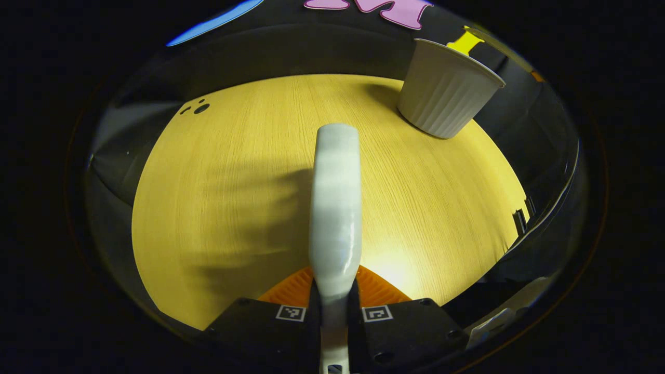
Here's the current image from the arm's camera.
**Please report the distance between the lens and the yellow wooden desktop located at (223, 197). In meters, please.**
From the lens, the yellow wooden desktop located at (223, 197) is about 0.198 meters away.

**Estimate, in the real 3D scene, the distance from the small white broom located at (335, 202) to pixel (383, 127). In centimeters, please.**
The real-world distance between the small white broom located at (335, 202) and pixel (383, 127) is approximately 24.7 centimeters.

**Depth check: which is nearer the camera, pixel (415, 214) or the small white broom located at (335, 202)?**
Of the small white broom located at (335, 202) and pixel (415, 214), the one nearer the lens is the small white broom located at (335, 202).

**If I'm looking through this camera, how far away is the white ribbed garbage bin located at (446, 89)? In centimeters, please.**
From the lens, the white ribbed garbage bin located at (446, 89) is about 18.5 centimeters away.

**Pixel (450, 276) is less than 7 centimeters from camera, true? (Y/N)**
N

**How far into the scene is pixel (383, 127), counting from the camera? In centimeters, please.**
Along the camera's viewing axis, pixel (383, 127) is 28.3 centimeters out.

